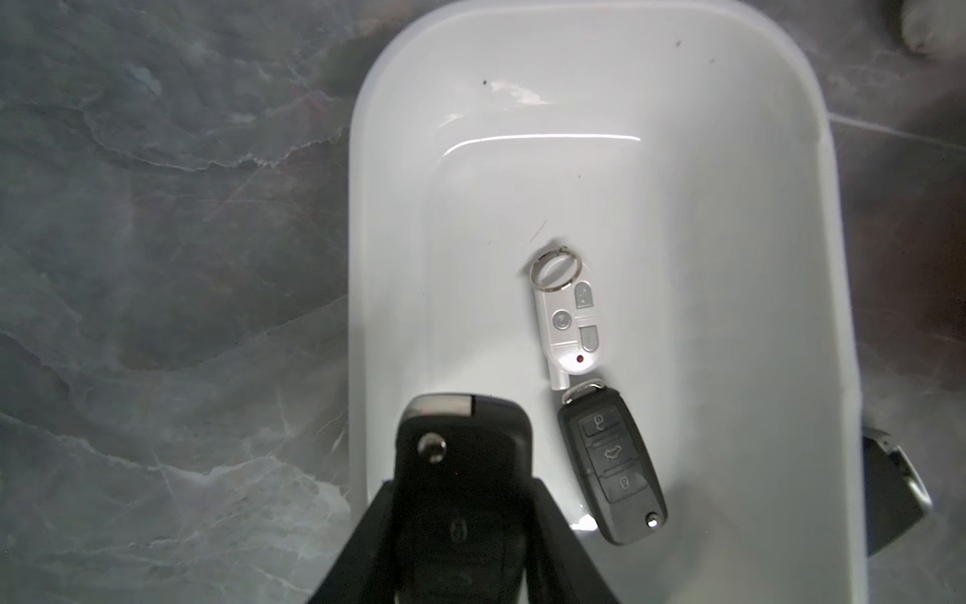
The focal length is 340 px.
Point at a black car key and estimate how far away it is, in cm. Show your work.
Position in the image: (601, 437)
Opposite edges: (577, 475), (645, 447)
Apparent span = sqrt((645 - 577)^2 + (475 - 447)^2) = 74 px
Actual span: about 3.4 cm
Distance from the camera = focal length * actual span / apparent span = 340 * 3.4 / 74 = 15.6 cm
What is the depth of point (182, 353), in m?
0.180
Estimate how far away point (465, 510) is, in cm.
7.5
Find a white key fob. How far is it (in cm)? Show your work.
Position in the image: (561, 280)
Opposite edges: (538, 322), (596, 312)
Apparent span = sqrt((596 - 538)^2 + (322 - 312)^2) = 59 px
Actual span: about 3.1 cm
Distance from the camera = focal length * actual span / apparent span = 340 * 3.1 / 59 = 17.9 cm
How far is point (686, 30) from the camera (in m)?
0.127
